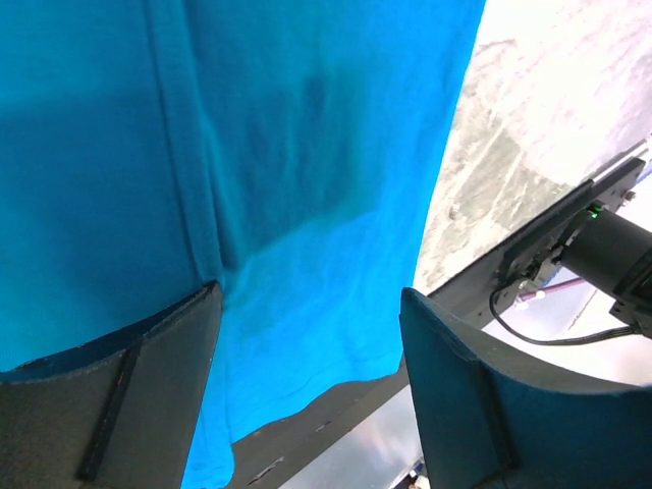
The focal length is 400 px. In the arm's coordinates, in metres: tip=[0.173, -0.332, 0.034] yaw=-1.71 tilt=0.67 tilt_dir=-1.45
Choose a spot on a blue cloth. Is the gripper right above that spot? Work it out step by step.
Blue cloth: at (250, 147)
Where the gripper would land: (282, 267)
Gap right in the picture ~ -0.008 m
Gap up in the picture ~ 0.054 m
Picture right, in the arm's axes = (cos(yaw), sin(yaw)) = (cos(-1.71), sin(-1.71)) = (-0.139, -0.990)
Picture up, in the arm's axes = (-sin(yaw), cos(yaw)) = (0.990, -0.139)
Move = gap right * picture right + gap up * picture up = -0.008 * (-0.139, -0.990) + 0.054 * (0.990, -0.139) = (0.055, 0.000) m
Target = tip + move = (0.173, -0.332) + (0.055, 0.000) = (0.228, -0.332) m
Distance to move = sqrt(0.055**2 + 0.000**2) = 0.055 m
Lined up (within 0.02 m)? 0.055 >= 0.02, so no
